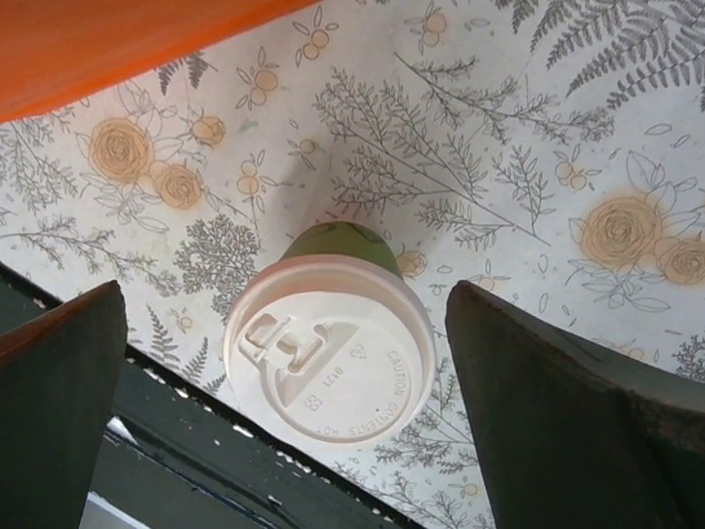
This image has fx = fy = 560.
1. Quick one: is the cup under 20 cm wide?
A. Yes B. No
A.
